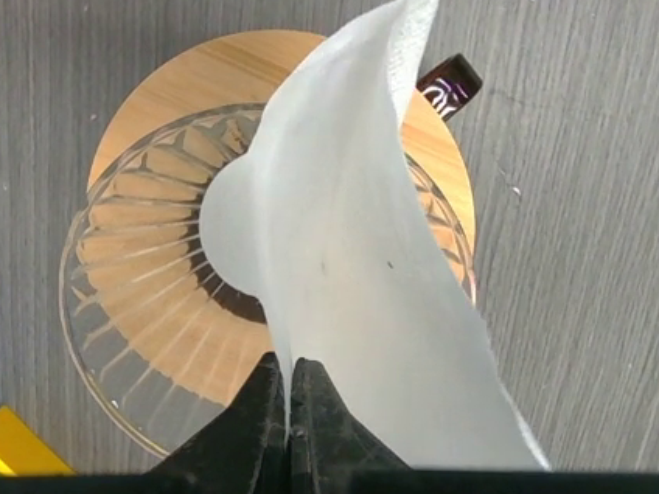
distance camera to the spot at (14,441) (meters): 0.317
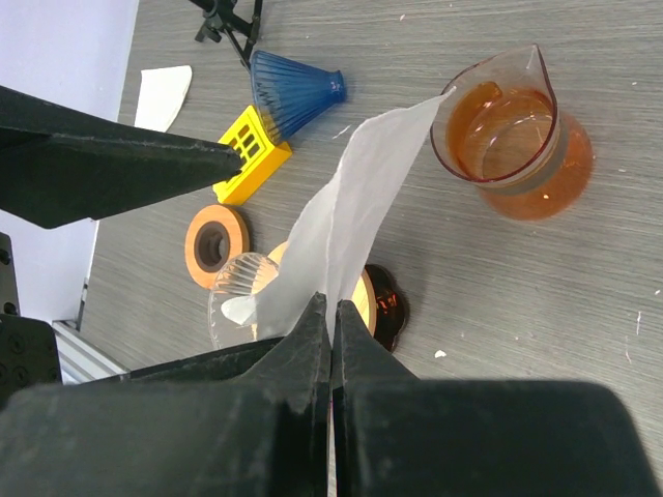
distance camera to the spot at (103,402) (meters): 0.034
